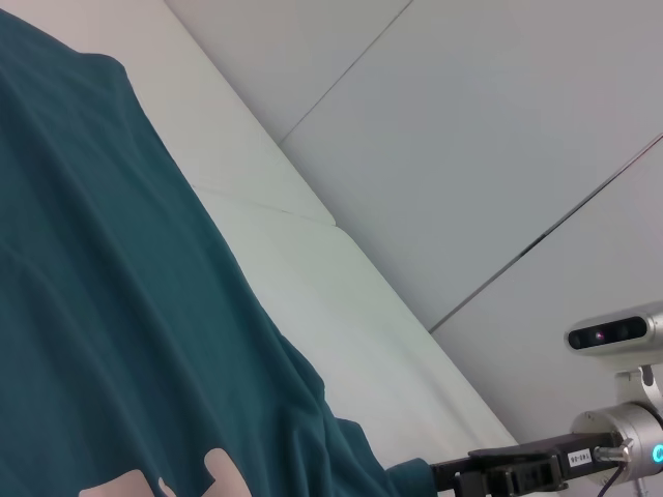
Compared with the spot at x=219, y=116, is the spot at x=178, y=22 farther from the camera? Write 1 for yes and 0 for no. 1
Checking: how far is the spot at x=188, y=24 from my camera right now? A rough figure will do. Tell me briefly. The spot at x=188, y=24 sits about 114 centimetres away.
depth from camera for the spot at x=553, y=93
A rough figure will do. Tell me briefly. The depth is 83 centimetres.
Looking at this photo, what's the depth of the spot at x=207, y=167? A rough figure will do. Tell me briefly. Close to 68 centimetres.
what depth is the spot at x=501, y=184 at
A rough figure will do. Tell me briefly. 86 centimetres from the camera.
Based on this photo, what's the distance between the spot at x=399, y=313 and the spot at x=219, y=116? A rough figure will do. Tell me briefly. 36 centimetres
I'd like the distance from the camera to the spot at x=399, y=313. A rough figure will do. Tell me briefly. Around 82 centimetres.
